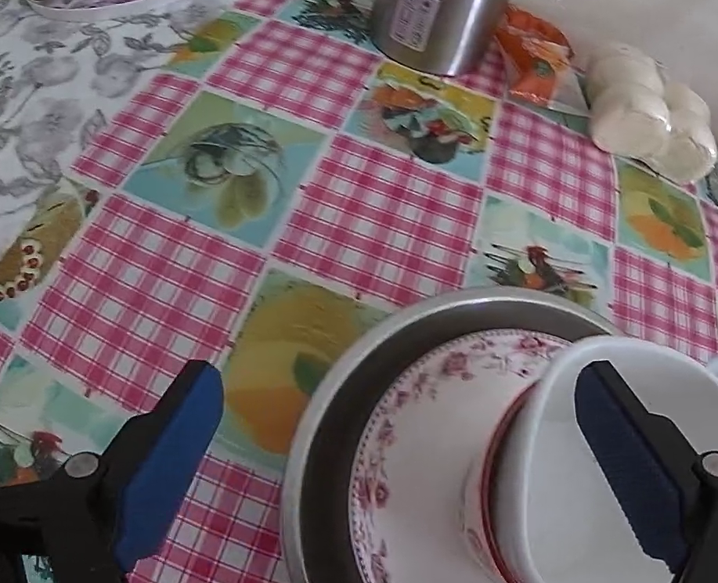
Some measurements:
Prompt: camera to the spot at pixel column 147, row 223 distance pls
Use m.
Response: 0.296 meters.

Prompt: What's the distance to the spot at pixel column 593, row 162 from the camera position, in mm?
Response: 401 millimeters.

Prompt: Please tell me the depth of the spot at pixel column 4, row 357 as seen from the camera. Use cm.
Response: 23.5 centimeters.

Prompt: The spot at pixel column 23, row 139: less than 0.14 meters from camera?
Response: No.

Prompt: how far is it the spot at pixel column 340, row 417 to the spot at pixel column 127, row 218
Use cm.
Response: 20.0 centimeters.

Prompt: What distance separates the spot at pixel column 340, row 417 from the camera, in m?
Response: 0.204 meters.

